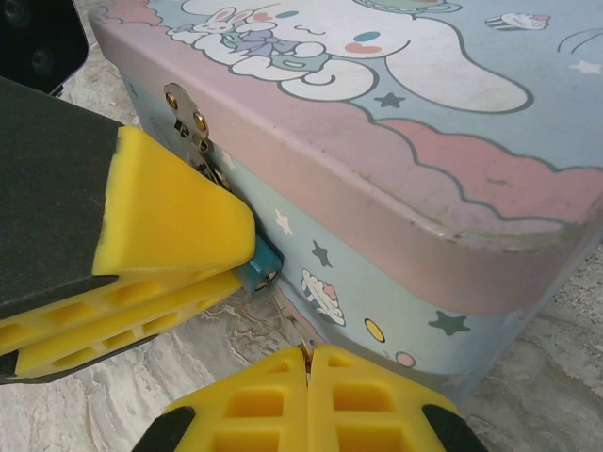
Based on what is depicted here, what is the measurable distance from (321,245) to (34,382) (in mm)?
91

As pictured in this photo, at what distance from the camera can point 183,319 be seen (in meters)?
0.115

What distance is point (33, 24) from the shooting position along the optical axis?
0.117 m

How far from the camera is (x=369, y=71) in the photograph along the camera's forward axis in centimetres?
8.1

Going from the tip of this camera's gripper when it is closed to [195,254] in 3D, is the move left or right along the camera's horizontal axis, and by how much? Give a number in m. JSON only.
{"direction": "left", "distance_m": 0.024}

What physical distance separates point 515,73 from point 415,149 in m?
0.031

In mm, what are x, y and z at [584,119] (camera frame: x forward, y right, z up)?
(62, 48, 18)

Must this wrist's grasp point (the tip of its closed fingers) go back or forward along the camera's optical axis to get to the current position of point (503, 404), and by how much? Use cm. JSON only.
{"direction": "forward", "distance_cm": 3.4}

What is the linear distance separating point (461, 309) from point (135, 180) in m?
0.065

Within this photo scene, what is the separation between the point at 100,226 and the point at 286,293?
0.070 metres

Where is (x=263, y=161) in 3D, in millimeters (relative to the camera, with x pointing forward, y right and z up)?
(82, -9, 14)

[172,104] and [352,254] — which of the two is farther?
[172,104]

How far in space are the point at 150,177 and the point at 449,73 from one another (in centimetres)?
6.5

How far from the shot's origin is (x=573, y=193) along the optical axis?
52 millimetres

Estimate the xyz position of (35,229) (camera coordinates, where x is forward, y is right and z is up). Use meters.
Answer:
(0.063, -0.046, 0.000)

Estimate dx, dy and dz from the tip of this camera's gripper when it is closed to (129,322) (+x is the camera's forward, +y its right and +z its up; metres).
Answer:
(0.003, -0.046, 0.010)

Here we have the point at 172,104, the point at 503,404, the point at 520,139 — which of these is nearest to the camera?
the point at 520,139

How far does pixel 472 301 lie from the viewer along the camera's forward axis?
59 mm

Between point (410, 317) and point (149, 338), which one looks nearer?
point (410, 317)

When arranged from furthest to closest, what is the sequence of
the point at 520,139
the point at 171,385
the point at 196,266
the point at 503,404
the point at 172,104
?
the point at 171,385
the point at 503,404
the point at 172,104
the point at 196,266
the point at 520,139

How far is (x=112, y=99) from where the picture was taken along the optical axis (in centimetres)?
34.6

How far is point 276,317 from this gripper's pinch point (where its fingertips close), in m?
0.081

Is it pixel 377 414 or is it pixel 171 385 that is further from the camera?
pixel 171 385

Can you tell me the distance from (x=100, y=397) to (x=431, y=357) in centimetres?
17.7

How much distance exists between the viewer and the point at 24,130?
0.228ft

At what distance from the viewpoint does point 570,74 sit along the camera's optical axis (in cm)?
7.1

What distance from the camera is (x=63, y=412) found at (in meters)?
0.185
